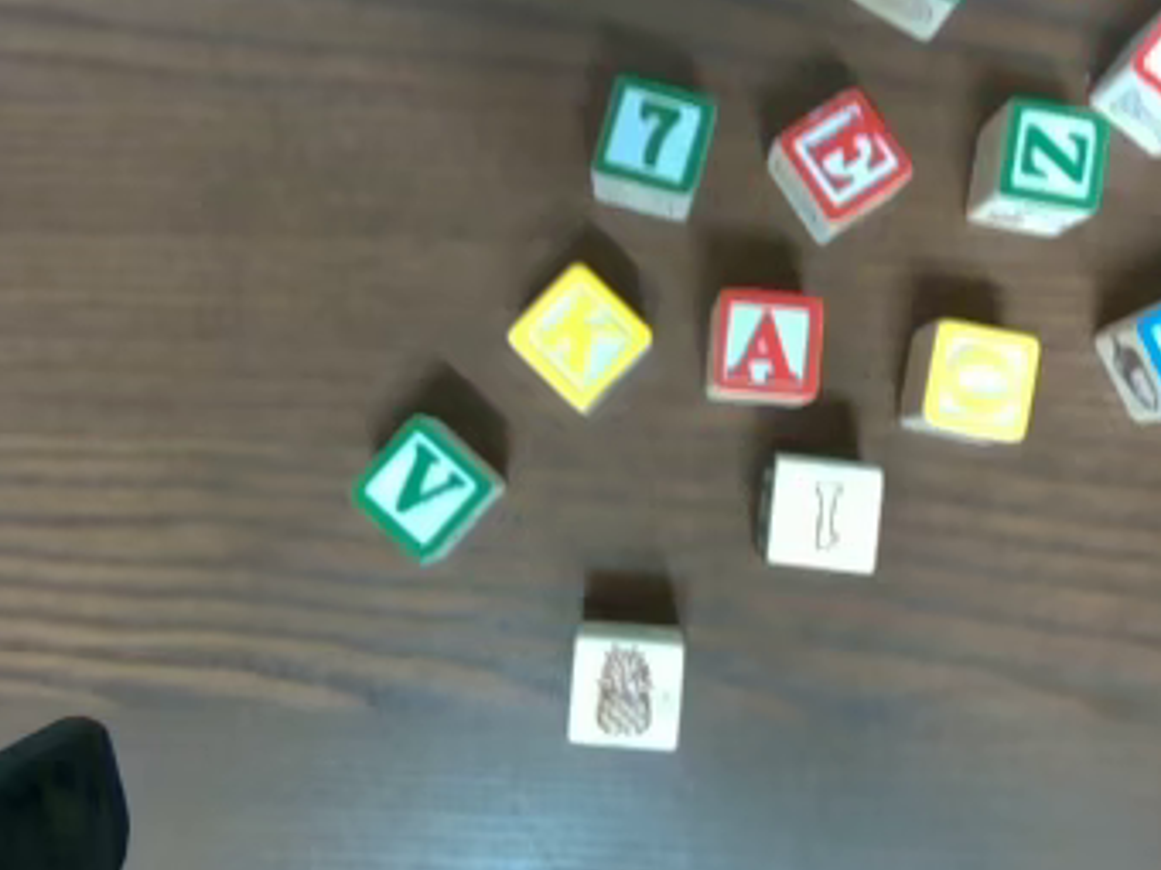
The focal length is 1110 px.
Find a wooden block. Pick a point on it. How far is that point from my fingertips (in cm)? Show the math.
Where the fingertips would meet: at (636, 785), depth ≈ 9.5 cm
Wooden block: at (582, 336), depth ≈ 31.1 cm
Forward = object depth - fingertip depth = 31.1 - 9.5 = 21.6 cm
Right of the fingertips ≈ -1.7 cm
Down from the fingertips ≈ -5.0 cm
Total distance = sqrt(forward^2 + right^2 + down^2) = sqrt(21.6^2 + (-1.7)^2 + (-5.0)^2) = 22.2 cm
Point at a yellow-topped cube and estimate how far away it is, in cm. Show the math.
Pixel: (974, 363)
Edge pixels: (960, 438), (979, 324)
Apparent size = sqrt((979 - 960)^2 + (438 - 324)^2) = 116 px
Real size ≈ 3.3 cm
Depth = focal length * real size / apparent size = 1110 * 3.3 / 116 = 31.6 cm
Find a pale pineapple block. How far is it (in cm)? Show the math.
Pixel: (626, 660)
Edge pixels: (622, 748), (630, 626)
Apparent size = sqrt((630 - 622)^2 + (748 - 626)^2) = 122 px
Real size ≈ 3.3 cm
Depth = focal length * real size / apparent size = 1110 * 3.3 / 122 = 30.0 cm
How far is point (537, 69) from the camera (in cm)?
34.9
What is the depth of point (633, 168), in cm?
31.5
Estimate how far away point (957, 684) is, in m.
0.34
